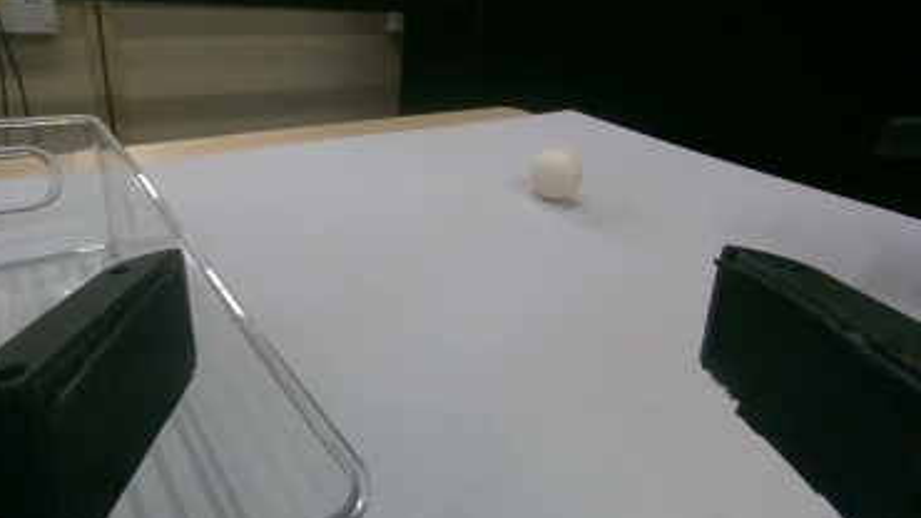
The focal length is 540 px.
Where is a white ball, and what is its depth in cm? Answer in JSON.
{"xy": [556, 168], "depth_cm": 41.0}
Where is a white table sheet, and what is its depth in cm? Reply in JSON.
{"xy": [479, 315], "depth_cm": 28.1}
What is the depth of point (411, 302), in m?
0.285
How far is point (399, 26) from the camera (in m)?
1.829
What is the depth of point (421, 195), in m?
0.411
